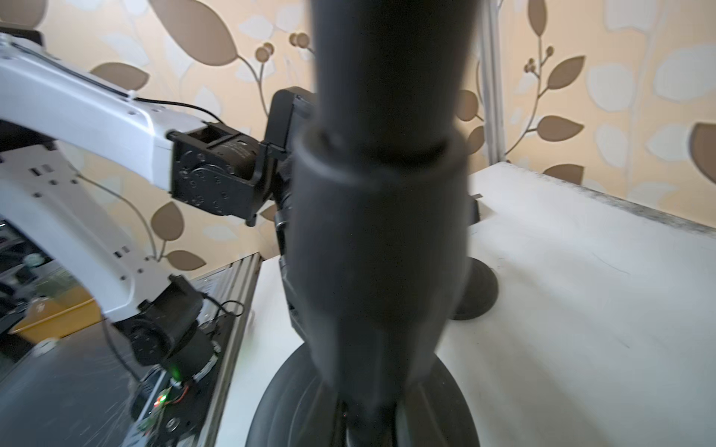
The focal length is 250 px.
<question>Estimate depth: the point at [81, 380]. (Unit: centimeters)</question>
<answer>48.8</answer>
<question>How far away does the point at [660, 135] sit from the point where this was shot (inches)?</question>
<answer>14.7</answer>
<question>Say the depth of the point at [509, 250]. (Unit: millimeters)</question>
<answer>415</answer>
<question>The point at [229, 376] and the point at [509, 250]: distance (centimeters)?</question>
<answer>48.4</answer>
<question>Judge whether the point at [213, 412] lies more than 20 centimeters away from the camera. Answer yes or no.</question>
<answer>yes</answer>
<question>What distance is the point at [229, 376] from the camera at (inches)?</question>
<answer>15.3</answer>
